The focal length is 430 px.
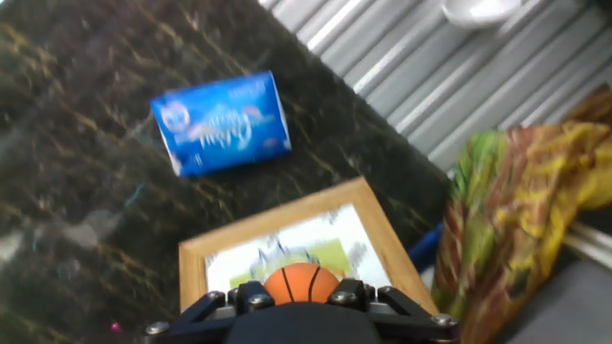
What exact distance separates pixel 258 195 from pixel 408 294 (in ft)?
0.749

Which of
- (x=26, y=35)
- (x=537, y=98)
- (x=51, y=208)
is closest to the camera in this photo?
(x=26, y=35)

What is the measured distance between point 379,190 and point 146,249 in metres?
0.316

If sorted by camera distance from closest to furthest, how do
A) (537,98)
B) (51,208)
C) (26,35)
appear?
(26,35) < (51,208) < (537,98)

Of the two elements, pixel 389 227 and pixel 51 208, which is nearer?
pixel 389 227

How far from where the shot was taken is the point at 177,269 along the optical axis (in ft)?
1.897

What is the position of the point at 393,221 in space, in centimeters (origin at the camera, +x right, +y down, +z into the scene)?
(11.7, 7.3, 59.6)

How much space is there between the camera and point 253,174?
556 mm

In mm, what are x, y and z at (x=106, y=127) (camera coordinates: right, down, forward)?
(-243, -49, 522)

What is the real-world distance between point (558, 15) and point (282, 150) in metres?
0.396

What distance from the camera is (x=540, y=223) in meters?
0.501

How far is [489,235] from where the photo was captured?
0.521 meters

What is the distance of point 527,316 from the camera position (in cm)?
75.8

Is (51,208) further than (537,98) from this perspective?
No

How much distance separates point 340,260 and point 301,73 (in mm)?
231

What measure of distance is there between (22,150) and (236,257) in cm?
28.5

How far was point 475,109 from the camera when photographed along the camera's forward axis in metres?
0.574

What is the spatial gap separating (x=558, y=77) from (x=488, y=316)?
330 millimetres

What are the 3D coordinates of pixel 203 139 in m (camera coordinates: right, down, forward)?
(-0.119, -0.033, 0.485)

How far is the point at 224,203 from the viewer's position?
0.561 metres

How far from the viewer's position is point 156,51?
507mm

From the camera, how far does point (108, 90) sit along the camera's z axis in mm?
511
